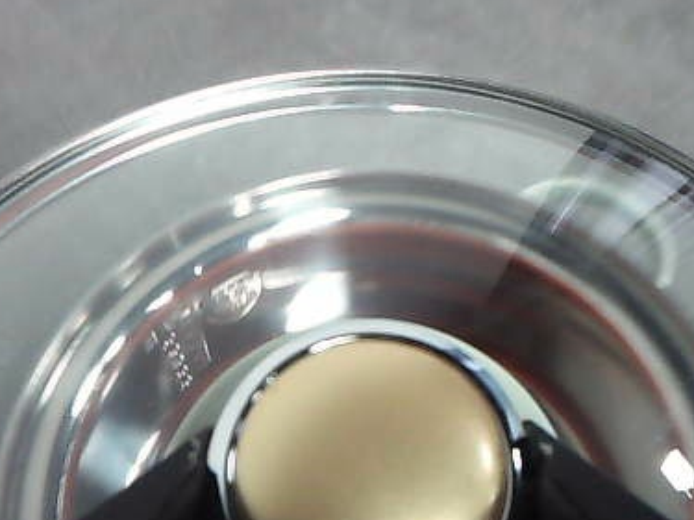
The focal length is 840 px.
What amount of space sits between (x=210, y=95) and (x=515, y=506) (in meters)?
0.12

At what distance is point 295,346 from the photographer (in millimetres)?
117

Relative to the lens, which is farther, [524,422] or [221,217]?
[221,217]

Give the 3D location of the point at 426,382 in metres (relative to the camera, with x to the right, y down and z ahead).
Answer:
(0.011, 0.016, 0.112)

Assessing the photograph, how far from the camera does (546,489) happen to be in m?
0.11

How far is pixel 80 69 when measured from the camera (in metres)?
0.59

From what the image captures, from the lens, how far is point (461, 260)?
0.20 metres

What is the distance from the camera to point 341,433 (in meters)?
0.11

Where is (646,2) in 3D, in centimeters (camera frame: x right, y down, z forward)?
(21.4, -18.3, 60.1)

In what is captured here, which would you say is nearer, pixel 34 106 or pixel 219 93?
pixel 219 93

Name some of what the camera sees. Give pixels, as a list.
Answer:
- glass lid (99, 300)

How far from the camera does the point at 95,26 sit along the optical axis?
2.011ft

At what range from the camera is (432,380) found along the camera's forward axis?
0.368ft

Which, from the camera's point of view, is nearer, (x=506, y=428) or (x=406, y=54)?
(x=506, y=428)

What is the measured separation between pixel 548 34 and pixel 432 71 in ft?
0.29

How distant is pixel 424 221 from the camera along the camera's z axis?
19.8 centimetres

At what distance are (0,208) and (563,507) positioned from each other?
0.14 meters

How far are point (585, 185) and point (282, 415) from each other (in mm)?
113
